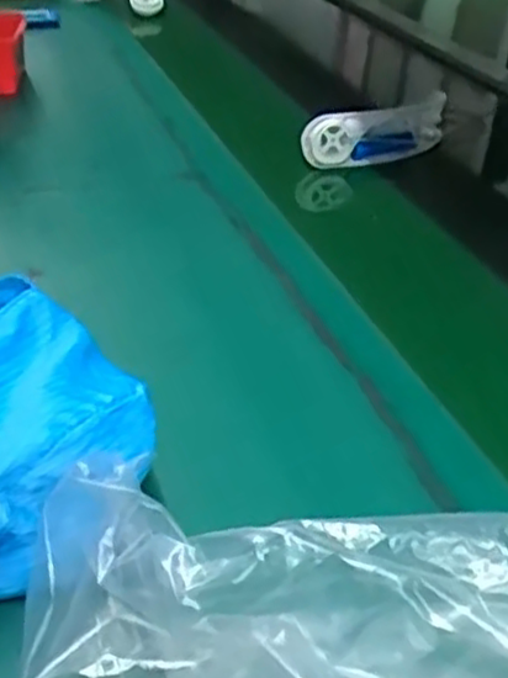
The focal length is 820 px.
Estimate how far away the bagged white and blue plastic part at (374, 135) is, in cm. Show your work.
Edges: (301, 149), (442, 120)
Real size ≈ 14.7 cm
Size in pixels = √((442 - 301)² + (149 - 120)²) = 144 px
Distance = focal length × real size / size in pixels = 820 × 14.7 / 144 = 83.7 cm
